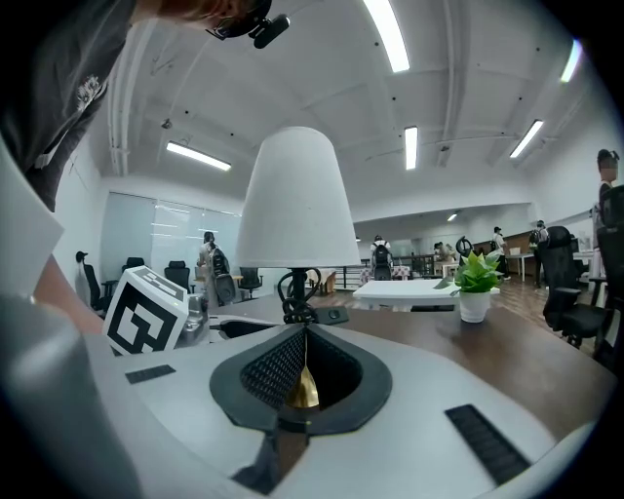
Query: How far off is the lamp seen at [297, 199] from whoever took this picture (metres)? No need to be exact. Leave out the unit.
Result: 0.13
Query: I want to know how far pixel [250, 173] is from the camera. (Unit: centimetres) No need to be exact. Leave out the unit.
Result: 363
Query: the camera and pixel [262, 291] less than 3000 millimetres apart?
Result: No
